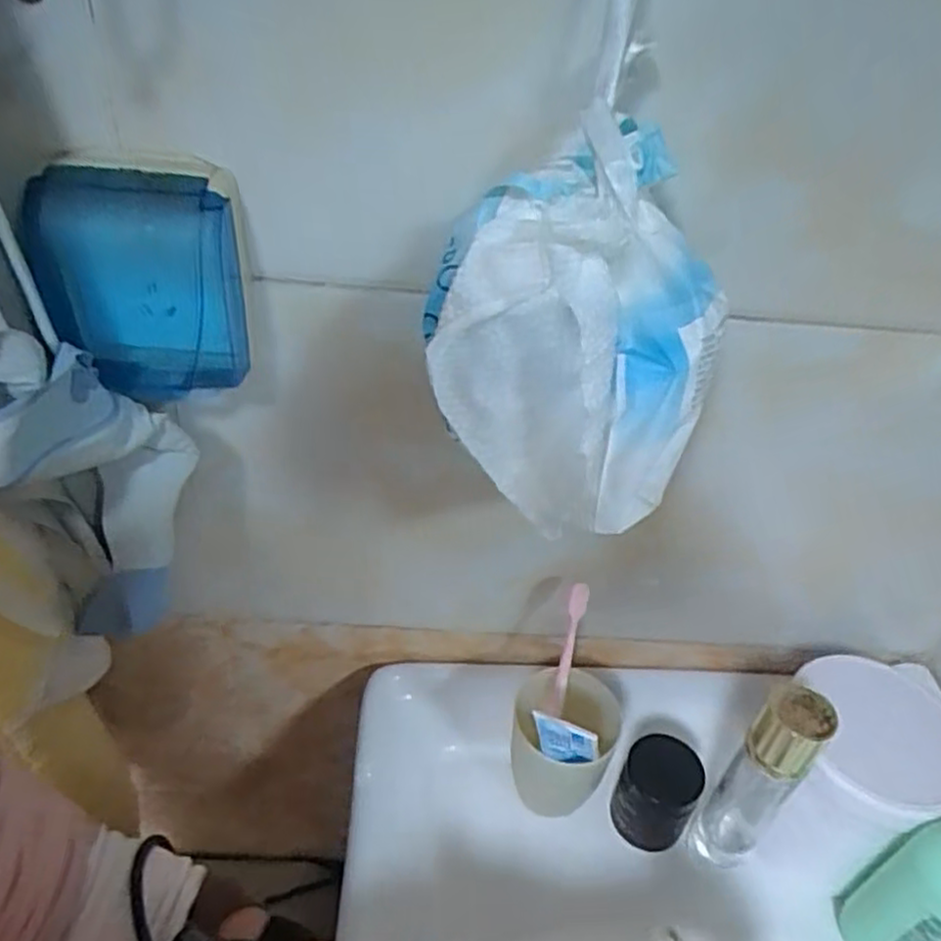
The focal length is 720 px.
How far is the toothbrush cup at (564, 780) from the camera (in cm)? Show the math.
Edge pixels: (554, 668), (554, 817)
True size: about 11.6 cm
Apparent size = 817 - 668 = 149 px
Depth = focal length * true size / apparent size = 720 * 11.6 / 149 = 56.1 cm
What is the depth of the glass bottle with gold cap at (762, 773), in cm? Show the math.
Edge pixels: (817, 691), (710, 861)
True size: about 13.5 cm
Apparent size = sqrt((817 - 710)^2 + (861 - 691)^2) = 201 px
Depth = focal length * true size / apparent size = 720 * 13.5 / 201 = 48.4 cm
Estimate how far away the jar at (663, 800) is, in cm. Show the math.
Edge pixels: (678, 738), (634, 847)
True size: about 8.9 cm
Apparent size = sqrt((678 - 634)^2 + (847 - 738)^2) = 118 px
Depth = focal length * true size / apparent size = 720 * 8.9 / 118 = 54.3 cm
